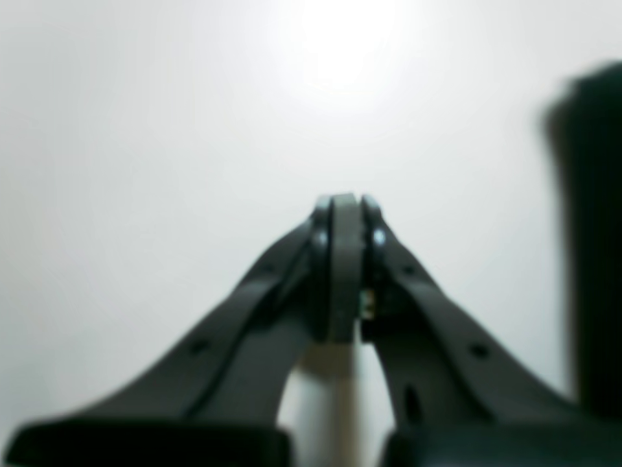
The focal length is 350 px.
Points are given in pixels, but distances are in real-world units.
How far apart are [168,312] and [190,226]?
0.03 metres

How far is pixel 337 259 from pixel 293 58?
0.251 feet

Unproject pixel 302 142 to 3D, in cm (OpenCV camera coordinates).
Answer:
(-0.3, -3.3, 12.7)

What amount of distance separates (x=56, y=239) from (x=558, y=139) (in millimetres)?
185

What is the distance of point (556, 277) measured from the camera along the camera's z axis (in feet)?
0.42

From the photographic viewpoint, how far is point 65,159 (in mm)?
123

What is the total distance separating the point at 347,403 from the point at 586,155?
5.18 inches

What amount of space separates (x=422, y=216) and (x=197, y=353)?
94mm

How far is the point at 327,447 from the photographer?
0.13 meters

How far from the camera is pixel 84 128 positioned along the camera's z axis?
123 mm

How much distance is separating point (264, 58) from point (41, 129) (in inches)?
3.04

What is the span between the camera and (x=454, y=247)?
0.13 metres

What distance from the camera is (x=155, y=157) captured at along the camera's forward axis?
124 millimetres

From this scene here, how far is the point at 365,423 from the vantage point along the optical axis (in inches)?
5.02

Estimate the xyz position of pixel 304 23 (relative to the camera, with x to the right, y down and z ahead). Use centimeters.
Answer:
(-0.2, -7.5, 12.8)

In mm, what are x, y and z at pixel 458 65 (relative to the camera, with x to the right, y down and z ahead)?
(56, -64, 129)

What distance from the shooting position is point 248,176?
127 millimetres

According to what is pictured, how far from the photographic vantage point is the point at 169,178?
0.12 m
